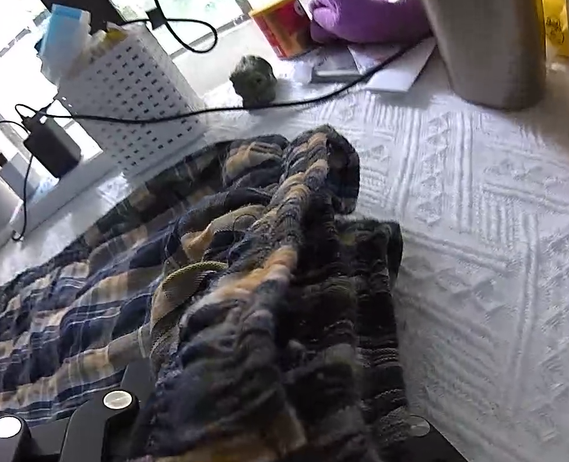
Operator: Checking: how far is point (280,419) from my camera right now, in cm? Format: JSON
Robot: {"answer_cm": 6.1}
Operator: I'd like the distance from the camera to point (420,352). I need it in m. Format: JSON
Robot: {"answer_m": 0.124}
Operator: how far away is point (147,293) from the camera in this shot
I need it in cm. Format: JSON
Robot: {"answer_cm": 16.2}
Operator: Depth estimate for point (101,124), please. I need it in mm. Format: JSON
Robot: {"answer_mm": 283}
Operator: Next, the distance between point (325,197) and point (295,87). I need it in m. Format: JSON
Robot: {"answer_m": 0.215}
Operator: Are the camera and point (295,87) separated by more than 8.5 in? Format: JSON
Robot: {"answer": true}
